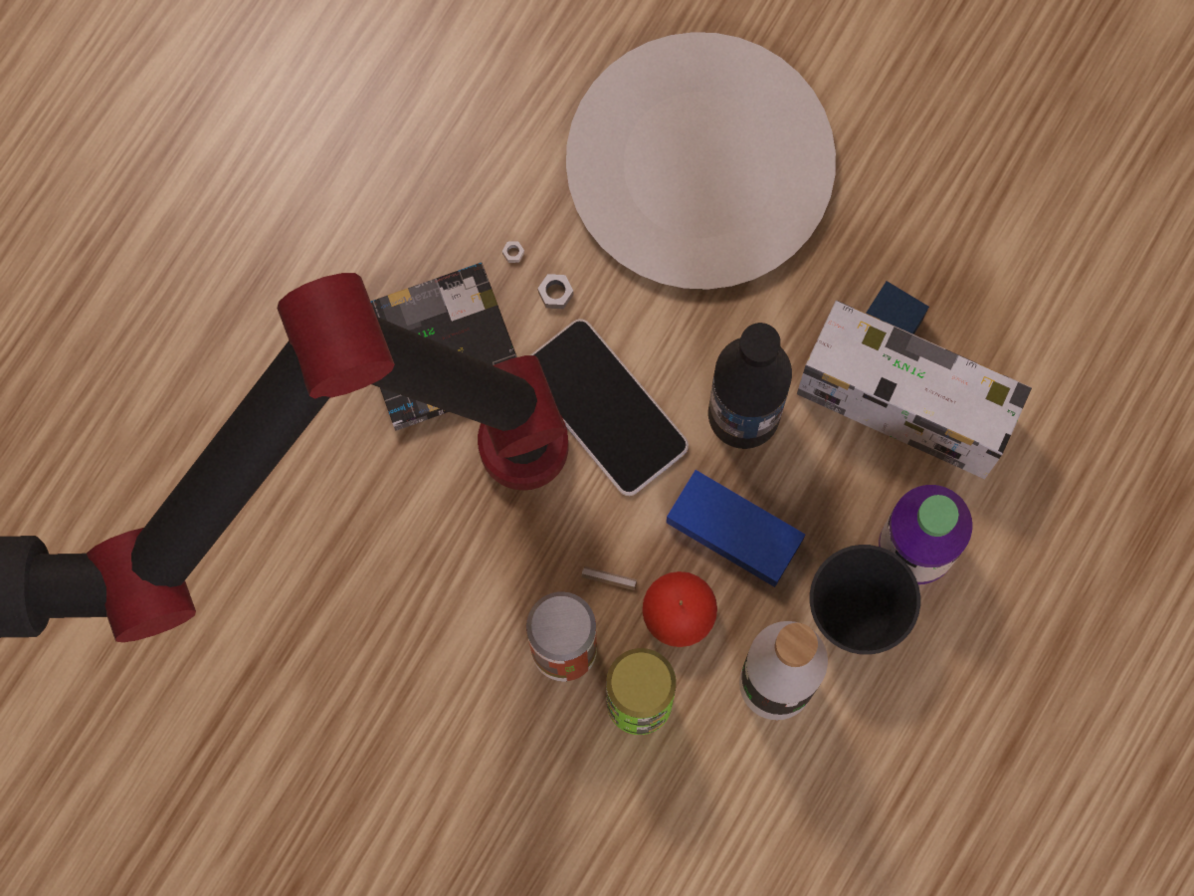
- range to the cup seen at (865, 599) (m): 2.0
- range to the nut seen at (517, 256) (m): 2.1
- point (203, 851) depth from viewpoint (m): 2.0
- the phone seen at (609, 408) z-depth (m): 2.1
- point (331, 438) z distance from camera (m): 2.1
- point (158, 4) depth (from camera) (m): 2.2
- camera depth of point (512, 485) (m): 2.1
